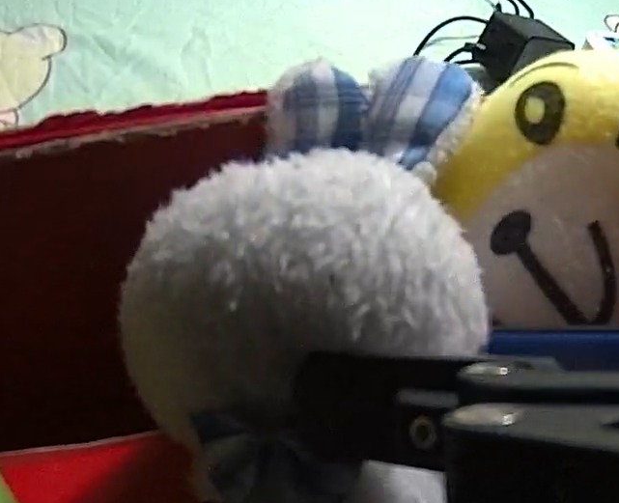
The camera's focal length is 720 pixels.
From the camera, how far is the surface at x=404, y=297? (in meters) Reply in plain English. In this image, the depth of the surface at x=404, y=297 is roughly 0.126m.
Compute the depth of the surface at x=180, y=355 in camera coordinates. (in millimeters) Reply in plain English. The range from the camera to the surface at x=180, y=355 is 135mm.
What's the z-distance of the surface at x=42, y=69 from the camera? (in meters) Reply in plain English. In this image, the depth of the surface at x=42, y=69 is roughly 0.441m.
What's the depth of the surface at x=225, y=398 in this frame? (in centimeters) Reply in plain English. The depth of the surface at x=225, y=398 is 13.3cm.
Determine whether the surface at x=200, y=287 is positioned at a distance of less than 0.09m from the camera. No
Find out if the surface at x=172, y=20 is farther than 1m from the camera No
